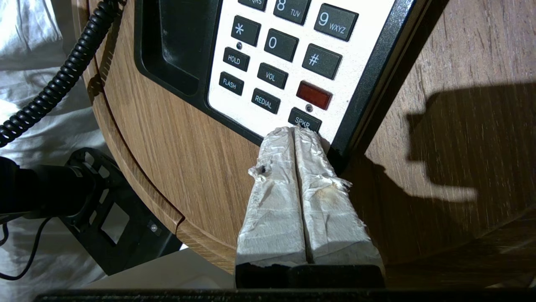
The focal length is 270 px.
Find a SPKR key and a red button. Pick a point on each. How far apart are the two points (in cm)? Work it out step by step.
SPKR key: at (305, 119), depth ≈ 11.8 cm
Red button: at (314, 95), depth ≈ 11.3 cm
Difference in the image plane ≈ 1.0 cm
Depth difference = 11.8 - 11.3 = 0.5 cm
Straight-line distance = √(difference in the image plane² + depth difference²) = √(1.0² + 0.5²) = 1.1 cm
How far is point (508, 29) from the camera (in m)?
0.101
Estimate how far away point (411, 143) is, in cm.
12.7
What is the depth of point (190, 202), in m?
0.221
